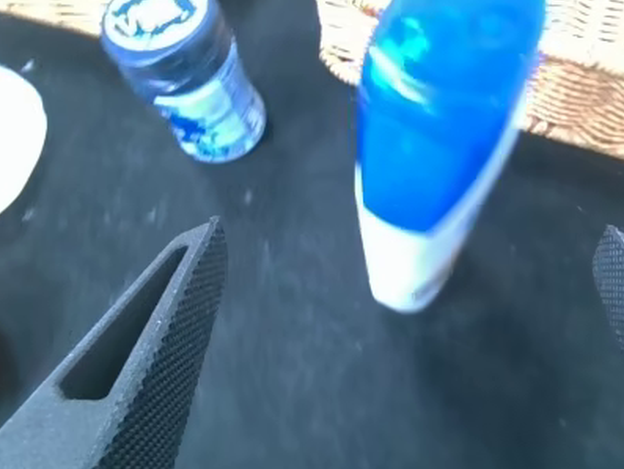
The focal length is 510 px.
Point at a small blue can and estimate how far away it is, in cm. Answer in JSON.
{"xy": [167, 41], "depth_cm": 18.8}
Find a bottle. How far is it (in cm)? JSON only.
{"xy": [450, 57], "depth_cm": 8.9}
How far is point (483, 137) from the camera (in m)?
0.095
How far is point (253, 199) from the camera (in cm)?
26.3
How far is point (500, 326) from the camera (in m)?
0.241
